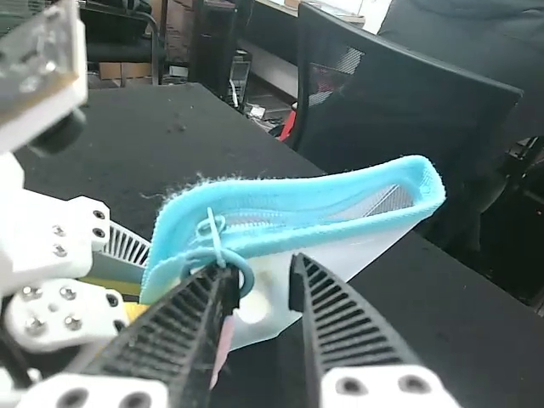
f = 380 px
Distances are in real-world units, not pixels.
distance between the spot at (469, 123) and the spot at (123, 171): 52.7 centimetres.
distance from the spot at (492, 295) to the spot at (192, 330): 42.8 centimetres.
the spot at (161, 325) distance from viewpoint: 9.4 centimetres.
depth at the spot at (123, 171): 44.4 centimetres.
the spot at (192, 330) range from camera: 9.3 centimetres.
